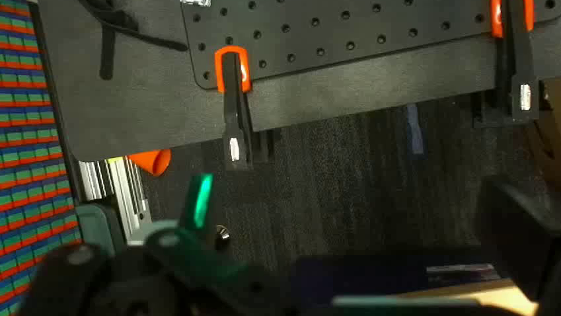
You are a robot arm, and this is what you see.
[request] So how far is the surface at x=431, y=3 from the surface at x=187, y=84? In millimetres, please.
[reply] About 226 millimetres.
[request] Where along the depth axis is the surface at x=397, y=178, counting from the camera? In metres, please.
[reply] Depth: 1.304 metres.
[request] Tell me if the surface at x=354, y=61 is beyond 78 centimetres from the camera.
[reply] No.
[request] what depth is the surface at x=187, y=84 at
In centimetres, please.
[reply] Depth: 45.7 centimetres.
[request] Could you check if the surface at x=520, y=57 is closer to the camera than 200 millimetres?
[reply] No.
